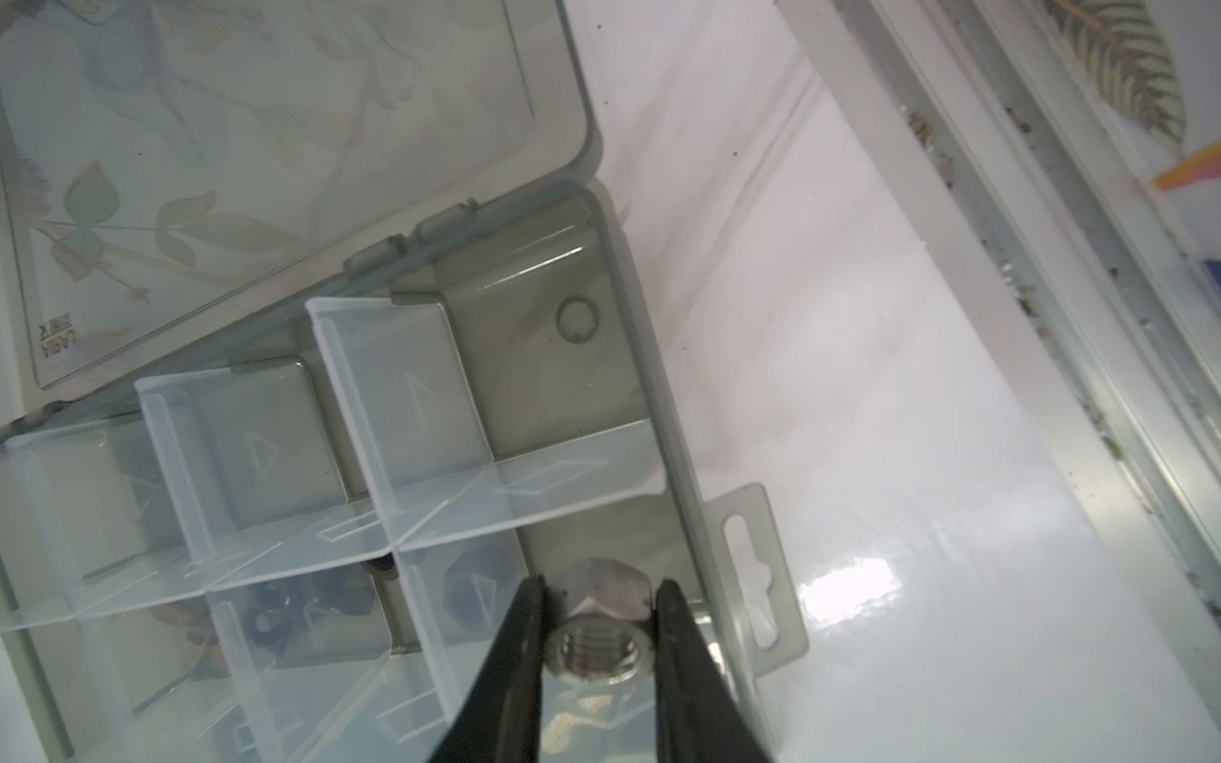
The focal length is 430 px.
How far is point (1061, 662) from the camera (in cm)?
12.7
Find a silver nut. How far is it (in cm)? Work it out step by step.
Position in the image: (600, 642)
Edge pixels: (557, 621), (650, 621)
Size in pixels = 650 − 557 = 93 px
Physical size ≈ 1.8 cm
Distance = focal length × physical size ÷ size in pixels = 430 × 1.8 ÷ 93 = 8.3 cm
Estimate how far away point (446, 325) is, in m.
0.158
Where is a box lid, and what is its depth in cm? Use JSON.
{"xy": [226, 141], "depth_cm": 18.3}
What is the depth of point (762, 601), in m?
0.103
